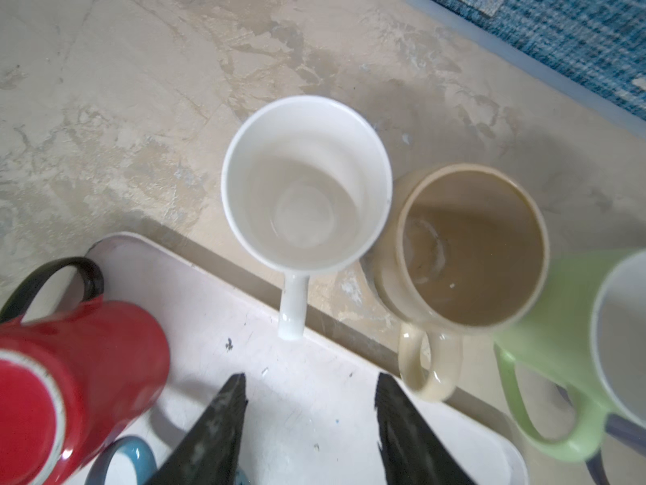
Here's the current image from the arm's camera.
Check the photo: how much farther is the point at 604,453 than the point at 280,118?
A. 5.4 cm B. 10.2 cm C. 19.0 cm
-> B. 10.2 cm
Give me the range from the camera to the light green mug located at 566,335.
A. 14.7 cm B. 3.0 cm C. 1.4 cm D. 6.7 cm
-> A. 14.7 cm
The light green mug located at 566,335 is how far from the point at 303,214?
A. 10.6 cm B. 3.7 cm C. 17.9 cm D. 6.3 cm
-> C. 17.9 cm
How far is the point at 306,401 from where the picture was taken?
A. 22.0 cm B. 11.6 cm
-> A. 22.0 cm
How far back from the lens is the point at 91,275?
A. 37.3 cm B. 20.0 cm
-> B. 20.0 cm
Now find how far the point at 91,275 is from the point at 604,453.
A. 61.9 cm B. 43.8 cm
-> B. 43.8 cm
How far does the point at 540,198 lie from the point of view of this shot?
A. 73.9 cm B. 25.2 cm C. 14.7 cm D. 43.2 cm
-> B. 25.2 cm
